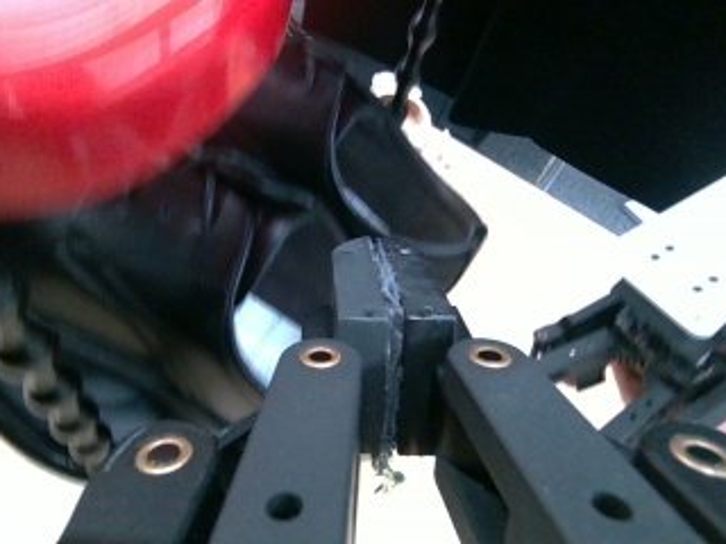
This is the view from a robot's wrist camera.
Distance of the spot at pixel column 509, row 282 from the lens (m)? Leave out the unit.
0.49
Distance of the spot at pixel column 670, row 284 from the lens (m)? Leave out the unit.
0.21
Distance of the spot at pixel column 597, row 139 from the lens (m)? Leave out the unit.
1.22
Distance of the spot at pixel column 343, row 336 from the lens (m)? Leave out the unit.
0.08
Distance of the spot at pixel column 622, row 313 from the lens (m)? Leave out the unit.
0.26
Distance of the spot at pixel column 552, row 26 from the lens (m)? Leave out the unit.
1.08
